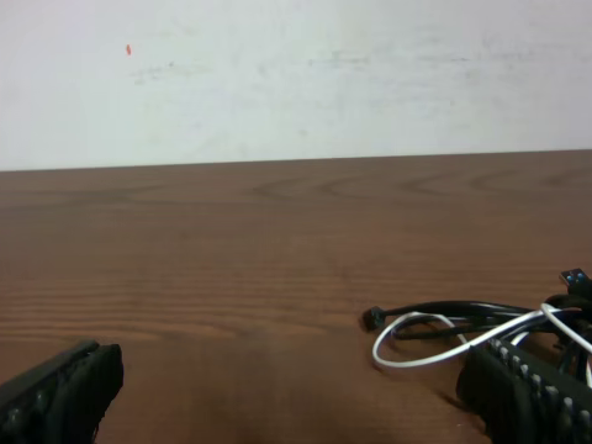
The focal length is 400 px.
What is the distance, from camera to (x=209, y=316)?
33.4cm

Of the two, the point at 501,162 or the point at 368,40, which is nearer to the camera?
the point at 368,40

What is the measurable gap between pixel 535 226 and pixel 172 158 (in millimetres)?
490

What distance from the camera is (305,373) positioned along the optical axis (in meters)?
0.284

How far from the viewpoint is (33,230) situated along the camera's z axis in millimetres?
459

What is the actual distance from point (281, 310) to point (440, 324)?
0.422ft

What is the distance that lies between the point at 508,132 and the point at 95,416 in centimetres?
63.6

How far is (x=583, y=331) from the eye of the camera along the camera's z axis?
0.653ft

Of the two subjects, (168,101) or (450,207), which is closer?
(450,207)

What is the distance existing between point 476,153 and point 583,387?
59.4cm

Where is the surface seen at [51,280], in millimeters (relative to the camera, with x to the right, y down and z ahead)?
(-234, 56, 380)

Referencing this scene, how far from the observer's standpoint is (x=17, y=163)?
0.604m

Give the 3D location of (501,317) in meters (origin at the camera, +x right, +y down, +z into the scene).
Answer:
(0.156, 0.073, 0.303)

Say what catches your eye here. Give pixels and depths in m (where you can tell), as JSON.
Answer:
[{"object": "white wall", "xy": [391, 74], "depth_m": 0.542}, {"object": "white cord", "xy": [502, 329]}]

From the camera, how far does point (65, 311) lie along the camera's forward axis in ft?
1.125

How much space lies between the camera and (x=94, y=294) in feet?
1.184

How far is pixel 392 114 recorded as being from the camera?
0.570m

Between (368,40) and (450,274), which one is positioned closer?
(450,274)
